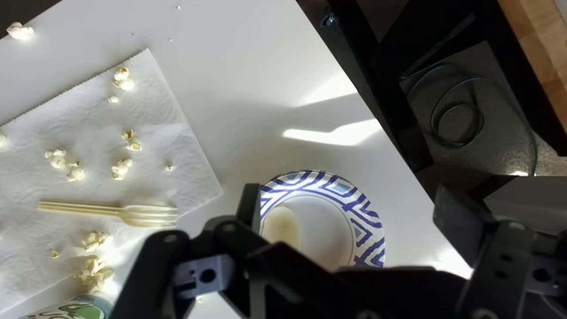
**camera to the spot at <211, 170> distance pls**
Roughly 0.353 metres.

**camera to the spot at <336, 213> distance pls**
Roughly 0.347 metres.

**camera to the spot at <476, 90> distance pls**
Roughly 1.082 metres.

**camera to the spot at <540, 205> distance pls**
Roughly 0.756 metres.

**camera to the pale fork at <145, 216> distance pls**
Roughly 0.346 metres.

**camera to the spot at <489, 141> distance pls**
Roughly 1.076 metres.

**Range to the spot at <291, 184>?**
Maybe 0.320 metres.

